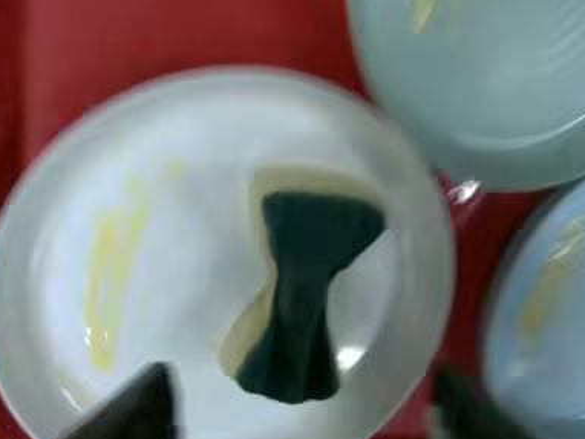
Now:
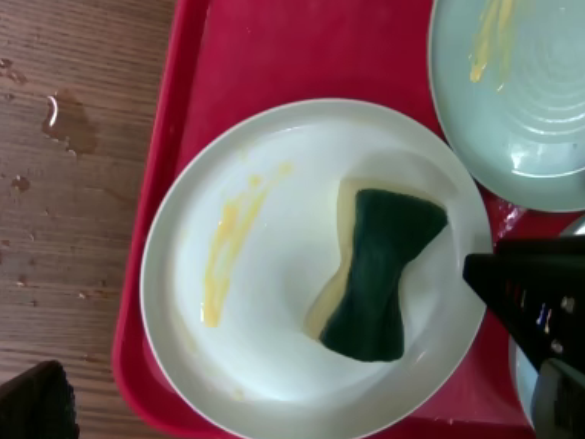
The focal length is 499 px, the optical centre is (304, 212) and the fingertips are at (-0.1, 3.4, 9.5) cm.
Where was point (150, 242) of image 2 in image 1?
out of view
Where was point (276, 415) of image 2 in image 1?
out of view
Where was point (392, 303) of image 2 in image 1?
[321, 331]
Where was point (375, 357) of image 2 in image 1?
[305, 397]
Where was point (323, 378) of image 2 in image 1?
[249, 416]
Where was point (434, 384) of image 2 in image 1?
[381, 416]
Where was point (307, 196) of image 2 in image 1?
[207, 197]
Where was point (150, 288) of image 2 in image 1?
[8, 336]
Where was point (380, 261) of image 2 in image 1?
[303, 282]
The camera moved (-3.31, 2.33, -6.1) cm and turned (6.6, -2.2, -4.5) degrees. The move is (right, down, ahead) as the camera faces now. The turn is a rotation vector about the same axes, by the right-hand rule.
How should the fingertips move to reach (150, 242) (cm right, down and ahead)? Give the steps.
Same point in image 1: out of view, so can't triangulate
Depth ≈ 23.5 cm
Right of the camera = (x − centre x) × depth / focal length = (150 − 304) × 23.5 / 499 = -7.3 cm
Down from the camera = (y − centre y) × depth / focal length = (242 − 212) × 23.5 / 499 = 1.4 cm
From the fingertips = (right, down, depth) − fingertips = (-7.3, 1.4, 23.5) − (-0.1, 3.4, 9.5) = (-7.2, -2.0, 14.0) cm
Between the fingers? no
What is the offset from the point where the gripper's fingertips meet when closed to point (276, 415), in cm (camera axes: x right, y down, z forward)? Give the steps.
Same point in image 1: out of view, so can't triangulate
Depth ≈ 27.6 cm
Right of the camera = (x − centre x) × depth / focal length = (276 − 304) × 27.6 / 499 = -1.5 cm
Down from the camera = (y − centre y) × depth / focal length = (415 − 212) × 27.6 / 499 = 11.2 cm
From the fingertips = (right, down, depth) − fingertips = (-1.5, 11.2, 27.6) − (-0.1, 3.4, 9.5) = (-1.4, 7.8, 18.1) cm
Between the fingers? no
